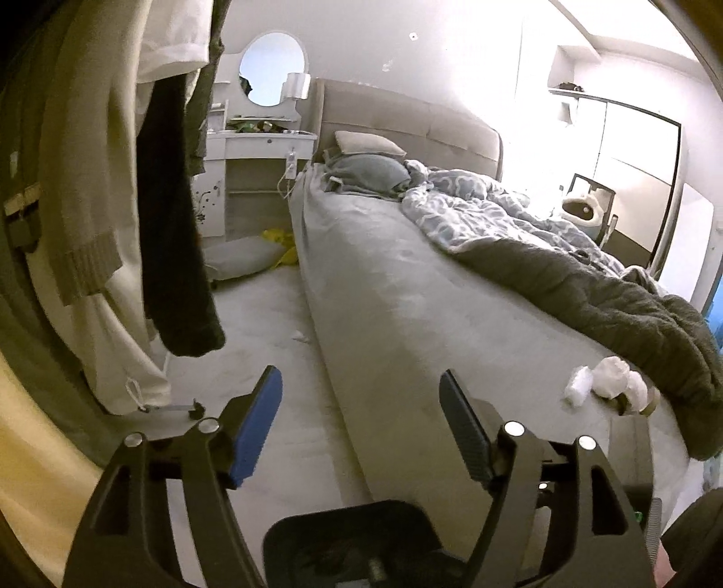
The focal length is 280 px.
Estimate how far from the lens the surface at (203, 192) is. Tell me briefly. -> The camera is 1.23m from the surface at (203, 192).
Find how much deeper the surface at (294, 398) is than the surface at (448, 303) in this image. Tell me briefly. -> It's 0.29m deeper.
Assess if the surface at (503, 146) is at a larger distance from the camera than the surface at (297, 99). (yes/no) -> Yes.
